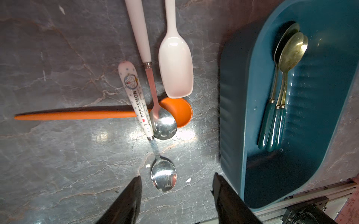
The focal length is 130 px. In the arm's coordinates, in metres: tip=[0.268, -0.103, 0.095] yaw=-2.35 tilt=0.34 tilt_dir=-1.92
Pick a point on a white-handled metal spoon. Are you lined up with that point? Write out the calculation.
White-handled metal spoon: at (165, 122)
Going straight down, the gripper lands at: (160, 134)
Offset right in the image ≈ 0.006 m
Offset up in the image ≈ 0.017 m
Image right, in the arm's axes = (cos(yaw), sin(yaw)) = (cos(-2.35), sin(-2.35)) = (-0.703, -0.711)
Image up, in the arm's axes = (-sin(yaw), cos(yaw)) = (0.711, -0.703)
Move = offset right × image right + offset up × image up = 0.006 × (-0.703, -0.711) + 0.017 × (0.711, -0.703) = (0.008, -0.016) m
Target = tip + move = (0.268, -0.103) + (0.008, -0.016) = (0.276, -0.119) m
Length of the move = √(0.008² + (-0.016)²) = 0.018 m
Lined up (within 0.02 m)? 0.018 < 0.02, so yes
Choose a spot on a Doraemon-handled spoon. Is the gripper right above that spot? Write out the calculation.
Doraemon-handled spoon: at (133, 97)
Going straight down, the gripper lands at: (160, 134)
Offset right in the image ≈ -0.027 m
Offset up in the image ≈ 0.050 m
Image right, in the arm's axes = (cos(yaw), sin(yaw)) = (cos(-2.35), sin(-2.35)) = (-0.703, -0.711)
Image up, in the arm's axes = (-sin(yaw), cos(yaw)) = (0.711, -0.703)
Move = offset right × image right + offset up × image up = -0.027 × (-0.703, -0.711) + 0.050 × (0.711, -0.703) = (0.055, -0.016) m
Target = tip + move = (0.268, -0.103) + (0.055, -0.016) = (0.323, -0.119) m
Length of the move = √(0.055² + (-0.016)²) = 0.057 m
Lined up (within 0.02 m)? 0.057 ≥ 0.02, so no
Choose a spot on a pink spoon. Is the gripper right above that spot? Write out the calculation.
Pink spoon: at (175, 66)
Going straight down, the gripper lands at: (160, 134)
Offset right in the image ≈ 0.020 m
Offset up in the image ≈ 0.078 m
Image right, in the arm's axes = (cos(yaw), sin(yaw)) = (cos(-2.35), sin(-2.35)) = (-0.703, -0.711)
Image up, in the arm's axes = (-sin(yaw), cos(yaw)) = (0.711, -0.703)
Move = offset right × image right + offset up × image up = 0.020 × (-0.703, -0.711) + 0.078 × (0.711, -0.703) = (0.041, -0.069) m
Target = tip + move = (0.268, -0.103) + (0.041, -0.069) = (0.309, -0.172) m
Length of the move = √(0.041² + (-0.069)²) = 0.080 m
Lined up (within 0.02 m)? 0.080 ≥ 0.02, so no
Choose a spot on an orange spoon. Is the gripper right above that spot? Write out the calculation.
Orange spoon: at (77, 114)
Going straight down, the gripper lands at: (160, 134)
Offset right in the image ≈ -0.085 m
Offset up in the image ≈ 0.034 m
Image right, in the arm's axes = (cos(yaw), sin(yaw)) = (cos(-2.35), sin(-2.35)) = (-0.703, -0.711)
Image up, in the arm's axes = (-sin(yaw), cos(yaw)) = (0.711, -0.703)
Move = offset right × image right + offset up × image up = -0.085 × (-0.703, -0.711) + 0.034 × (0.711, -0.703) = (0.084, 0.037) m
Target = tip + move = (0.268, -0.103) + (0.084, 0.037) = (0.352, -0.066) m
Length of the move = √(0.084² + 0.037²) = 0.092 m
Lined up (within 0.02 m)? 0.092 ≥ 0.02, so no
